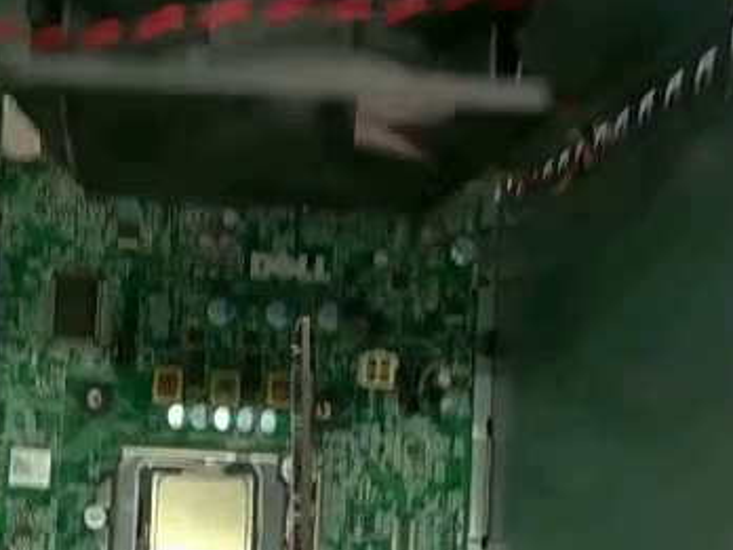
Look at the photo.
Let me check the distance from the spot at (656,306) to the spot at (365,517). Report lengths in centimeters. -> 12.7 cm
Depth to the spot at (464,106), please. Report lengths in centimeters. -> 14.7 cm
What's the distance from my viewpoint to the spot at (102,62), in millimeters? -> 133 mm
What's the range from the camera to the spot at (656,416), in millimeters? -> 186 mm
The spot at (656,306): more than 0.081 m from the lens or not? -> yes
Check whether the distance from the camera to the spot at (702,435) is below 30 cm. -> yes
